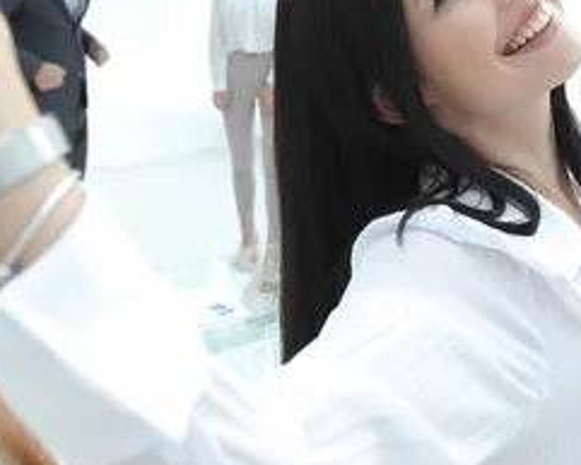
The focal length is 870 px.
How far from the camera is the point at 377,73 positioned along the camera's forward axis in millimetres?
800

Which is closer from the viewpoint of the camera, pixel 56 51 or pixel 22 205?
pixel 22 205

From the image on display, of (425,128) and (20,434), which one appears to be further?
(20,434)

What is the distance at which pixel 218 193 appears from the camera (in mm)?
5676

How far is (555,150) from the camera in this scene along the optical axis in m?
1.03

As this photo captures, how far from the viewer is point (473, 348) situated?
0.62m

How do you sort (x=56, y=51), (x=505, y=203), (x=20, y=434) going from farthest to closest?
(x=56, y=51)
(x=20, y=434)
(x=505, y=203)

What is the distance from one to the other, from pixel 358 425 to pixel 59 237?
0.71 ft

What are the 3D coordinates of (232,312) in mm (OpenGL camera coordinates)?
(-161, -211, -2359)

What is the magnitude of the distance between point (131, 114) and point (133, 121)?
60mm

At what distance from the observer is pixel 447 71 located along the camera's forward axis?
81 cm

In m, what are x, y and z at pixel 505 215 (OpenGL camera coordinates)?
(0.18, 0.02, -0.78)

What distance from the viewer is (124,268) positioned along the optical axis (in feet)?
1.49

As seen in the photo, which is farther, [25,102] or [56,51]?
[56,51]

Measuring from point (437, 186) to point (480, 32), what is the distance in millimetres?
145

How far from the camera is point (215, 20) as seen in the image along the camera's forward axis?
4212 mm

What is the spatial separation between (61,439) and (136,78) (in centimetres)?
619

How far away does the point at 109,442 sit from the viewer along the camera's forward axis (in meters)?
0.44

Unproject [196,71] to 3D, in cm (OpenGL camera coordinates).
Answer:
(-74, 127, -669)

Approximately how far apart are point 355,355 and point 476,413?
10 cm

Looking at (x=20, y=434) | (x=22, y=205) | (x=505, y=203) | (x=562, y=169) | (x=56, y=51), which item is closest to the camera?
(x=22, y=205)

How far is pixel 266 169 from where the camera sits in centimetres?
416

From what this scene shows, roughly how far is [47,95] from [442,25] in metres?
3.07
